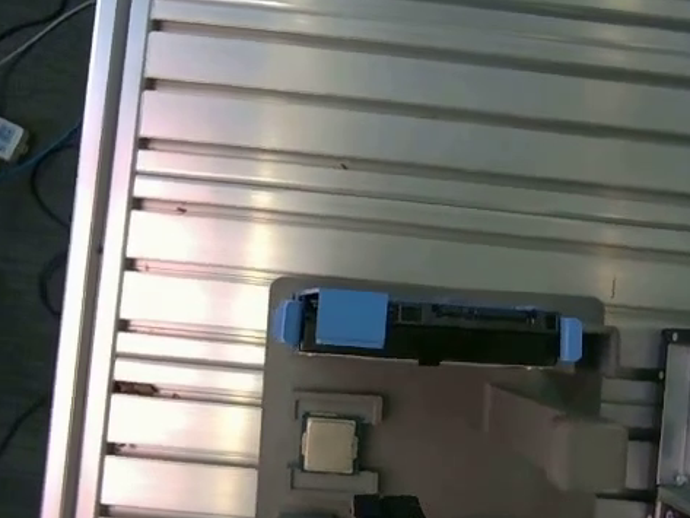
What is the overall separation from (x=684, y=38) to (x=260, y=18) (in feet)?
0.94

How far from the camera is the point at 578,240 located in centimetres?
38.4

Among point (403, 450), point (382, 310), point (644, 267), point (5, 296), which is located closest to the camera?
point (382, 310)

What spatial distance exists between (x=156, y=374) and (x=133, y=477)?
6.8cm

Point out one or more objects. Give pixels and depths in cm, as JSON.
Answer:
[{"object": "disk", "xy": [466, 321], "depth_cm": 22.2}, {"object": "small square processor chip", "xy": [330, 442], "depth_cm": 34.6}]

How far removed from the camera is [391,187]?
386 mm

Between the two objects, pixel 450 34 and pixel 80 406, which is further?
pixel 450 34

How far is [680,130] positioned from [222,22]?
0.32 m

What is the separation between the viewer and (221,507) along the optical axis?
36.1cm

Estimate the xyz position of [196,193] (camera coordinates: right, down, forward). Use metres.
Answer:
(-0.098, -0.043, 0.383)

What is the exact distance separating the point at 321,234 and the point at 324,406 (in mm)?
111

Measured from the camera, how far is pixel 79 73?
1252 millimetres

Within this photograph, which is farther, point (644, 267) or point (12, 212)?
point (12, 212)

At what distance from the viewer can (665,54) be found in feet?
1.31

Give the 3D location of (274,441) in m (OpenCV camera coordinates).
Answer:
(-0.044, 0.115, 0.357)

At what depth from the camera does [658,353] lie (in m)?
0.38

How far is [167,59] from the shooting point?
392 millimetres

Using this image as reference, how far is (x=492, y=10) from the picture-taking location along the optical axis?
0.40 meters
